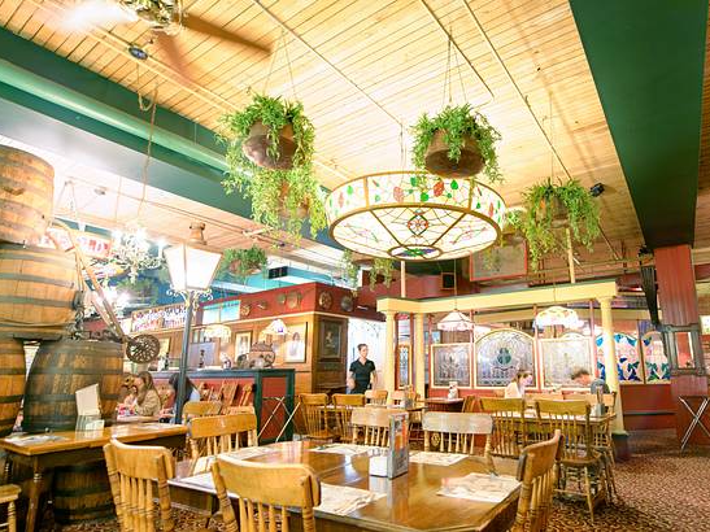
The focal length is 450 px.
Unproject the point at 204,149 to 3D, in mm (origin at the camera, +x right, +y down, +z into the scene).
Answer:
(-1774, -1381, 5515)

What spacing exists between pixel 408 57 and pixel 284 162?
1.62m

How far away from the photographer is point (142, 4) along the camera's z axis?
292 centimetres

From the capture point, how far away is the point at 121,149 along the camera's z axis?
499cm

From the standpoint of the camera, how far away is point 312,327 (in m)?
10.6

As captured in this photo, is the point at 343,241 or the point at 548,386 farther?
the point at 548,386

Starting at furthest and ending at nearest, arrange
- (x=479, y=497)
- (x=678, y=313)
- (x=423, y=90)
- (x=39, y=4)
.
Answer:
1. (x=678, y=313)
2. (x=423, y=90)
3. (x=39, y=4)
4. (x=479, y=497)

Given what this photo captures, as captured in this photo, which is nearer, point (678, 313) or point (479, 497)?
point (479, 497)

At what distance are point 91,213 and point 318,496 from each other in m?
8.38

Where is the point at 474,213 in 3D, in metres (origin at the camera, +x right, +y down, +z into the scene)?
(0.74, -0.32, 2.74)

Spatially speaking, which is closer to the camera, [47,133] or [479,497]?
[479,497]

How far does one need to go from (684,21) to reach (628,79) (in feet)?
2.20

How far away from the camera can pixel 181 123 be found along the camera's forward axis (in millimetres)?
5384

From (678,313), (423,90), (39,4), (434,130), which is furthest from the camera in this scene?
(678,313)

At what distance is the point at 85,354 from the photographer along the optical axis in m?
3.68

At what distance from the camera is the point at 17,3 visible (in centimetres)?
382

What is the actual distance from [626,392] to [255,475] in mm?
10777

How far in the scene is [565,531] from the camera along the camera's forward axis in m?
3.57

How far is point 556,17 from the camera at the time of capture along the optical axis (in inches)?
141

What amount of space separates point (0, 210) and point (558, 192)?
5.05 meters

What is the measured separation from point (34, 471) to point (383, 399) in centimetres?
501

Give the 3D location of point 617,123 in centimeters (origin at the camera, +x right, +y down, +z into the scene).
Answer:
(251, -136, 418)

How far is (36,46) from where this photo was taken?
430 centimetres
